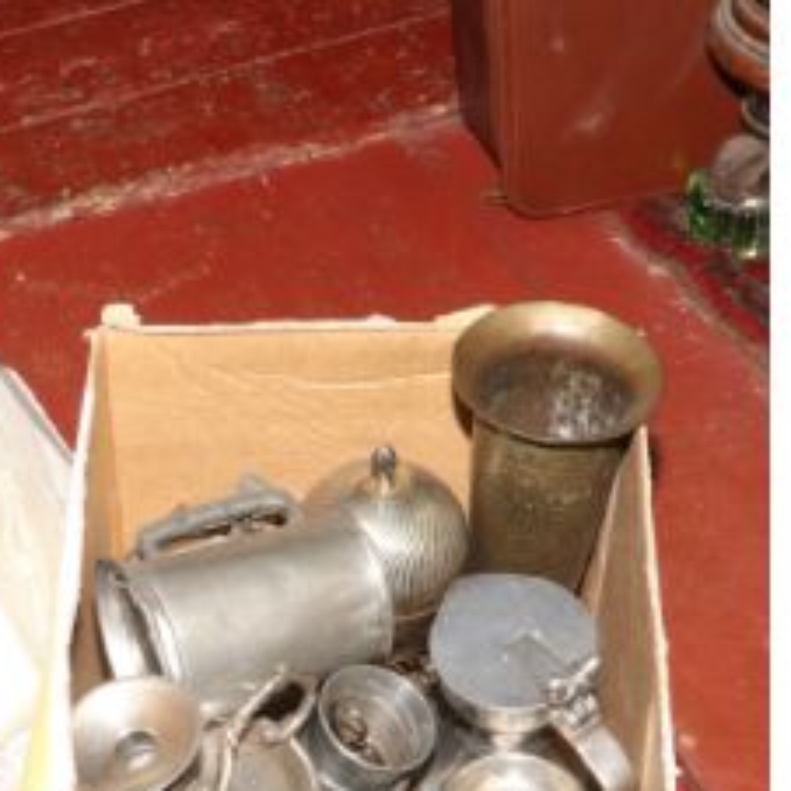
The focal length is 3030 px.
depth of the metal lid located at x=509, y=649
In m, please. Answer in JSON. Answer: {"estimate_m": 1.43}
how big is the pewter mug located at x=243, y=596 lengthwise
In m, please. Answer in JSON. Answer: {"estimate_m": 0.14}
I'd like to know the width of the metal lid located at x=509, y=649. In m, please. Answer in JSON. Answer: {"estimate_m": 0.08}
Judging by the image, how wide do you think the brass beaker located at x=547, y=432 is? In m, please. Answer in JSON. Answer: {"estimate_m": 0.09}
